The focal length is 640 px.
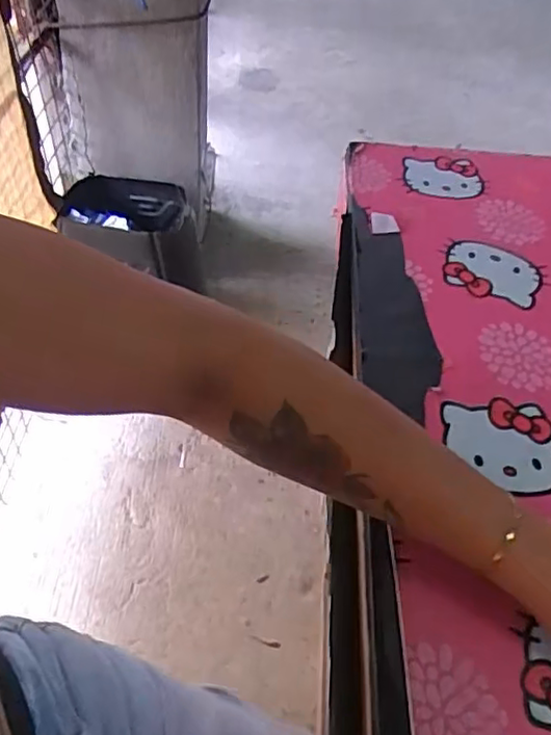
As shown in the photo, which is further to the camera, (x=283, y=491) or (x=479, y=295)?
(x=283, y=491)

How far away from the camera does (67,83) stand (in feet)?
4.539

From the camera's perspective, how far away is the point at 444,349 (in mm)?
505

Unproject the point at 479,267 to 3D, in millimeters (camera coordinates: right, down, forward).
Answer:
(179, -89, 571)

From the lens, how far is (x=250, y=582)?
1276mm

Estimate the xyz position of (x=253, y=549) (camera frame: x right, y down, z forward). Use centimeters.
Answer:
(-4.7, 35.8, 132.2)

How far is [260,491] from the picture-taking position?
1411mm

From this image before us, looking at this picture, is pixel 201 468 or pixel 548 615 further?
pixel 201 468

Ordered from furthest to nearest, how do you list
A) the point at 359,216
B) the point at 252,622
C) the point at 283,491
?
the point at 283,491 > the point at 252,622 > the point at 359,216

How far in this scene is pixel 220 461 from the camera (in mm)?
1452

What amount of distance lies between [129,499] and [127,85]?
91.4 centimetres

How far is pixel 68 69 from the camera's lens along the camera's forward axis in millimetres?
1356

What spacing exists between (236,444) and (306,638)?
3.153 ft

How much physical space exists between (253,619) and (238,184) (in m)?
1.474

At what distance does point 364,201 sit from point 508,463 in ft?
0.954

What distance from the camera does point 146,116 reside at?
4.693ft

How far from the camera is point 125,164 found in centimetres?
152.8

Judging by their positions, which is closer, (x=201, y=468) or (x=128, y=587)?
(x=128, y=587)

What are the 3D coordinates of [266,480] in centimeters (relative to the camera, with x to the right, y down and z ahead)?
(-2.2, 24.0, 141.5)

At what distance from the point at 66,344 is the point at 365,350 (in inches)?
10.66

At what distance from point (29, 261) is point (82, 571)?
1.135 meters

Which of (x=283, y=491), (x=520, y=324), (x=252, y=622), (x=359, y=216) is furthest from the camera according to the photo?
(x=283, y=491)

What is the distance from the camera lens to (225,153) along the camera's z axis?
2306 mm
